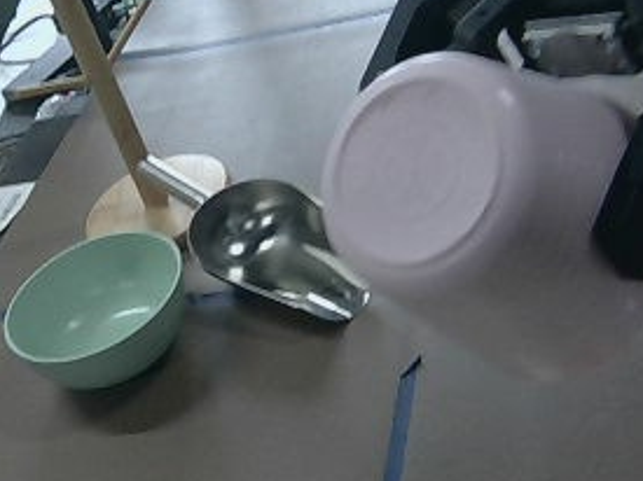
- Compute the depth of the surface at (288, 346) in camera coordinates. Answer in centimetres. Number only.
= 74.5
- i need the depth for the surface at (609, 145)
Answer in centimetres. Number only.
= 30.7
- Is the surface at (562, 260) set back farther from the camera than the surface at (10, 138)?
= Nope
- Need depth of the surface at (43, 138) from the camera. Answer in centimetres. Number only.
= 116.4
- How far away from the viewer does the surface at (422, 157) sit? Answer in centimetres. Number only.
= 31.0
